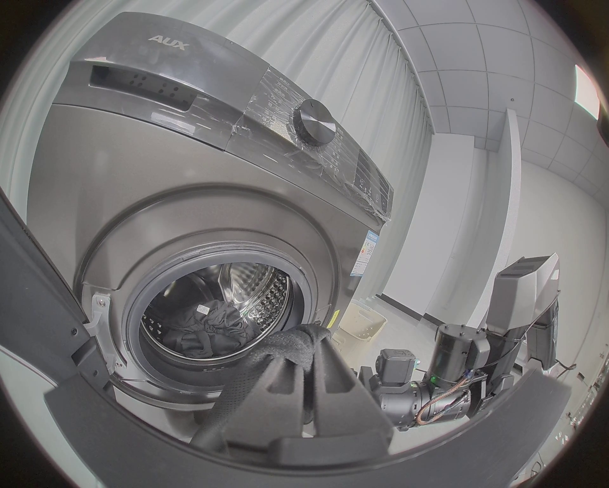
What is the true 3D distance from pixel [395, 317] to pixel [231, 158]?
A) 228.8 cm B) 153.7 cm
A
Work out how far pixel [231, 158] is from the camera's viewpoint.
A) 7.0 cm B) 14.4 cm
B
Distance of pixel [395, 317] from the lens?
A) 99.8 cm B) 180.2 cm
B
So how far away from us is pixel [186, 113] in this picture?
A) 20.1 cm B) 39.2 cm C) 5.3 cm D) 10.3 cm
D
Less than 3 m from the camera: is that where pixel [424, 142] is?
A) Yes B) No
A
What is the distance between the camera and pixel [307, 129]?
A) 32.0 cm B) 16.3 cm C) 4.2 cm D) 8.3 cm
B
